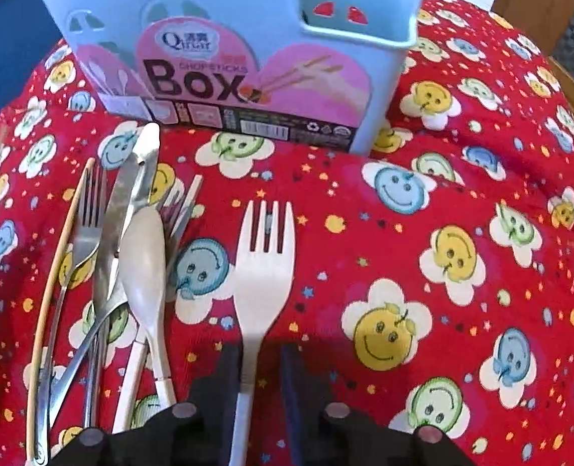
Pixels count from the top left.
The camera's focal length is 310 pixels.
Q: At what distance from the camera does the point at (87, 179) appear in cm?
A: 15.8
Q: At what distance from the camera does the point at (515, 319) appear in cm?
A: 12.1
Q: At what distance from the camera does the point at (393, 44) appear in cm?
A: 10.1
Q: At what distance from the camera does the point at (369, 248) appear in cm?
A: 13.7
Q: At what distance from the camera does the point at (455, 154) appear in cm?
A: 18.0
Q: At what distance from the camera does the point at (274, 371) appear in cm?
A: 11.7
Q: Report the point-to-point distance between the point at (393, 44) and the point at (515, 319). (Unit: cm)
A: 13.8
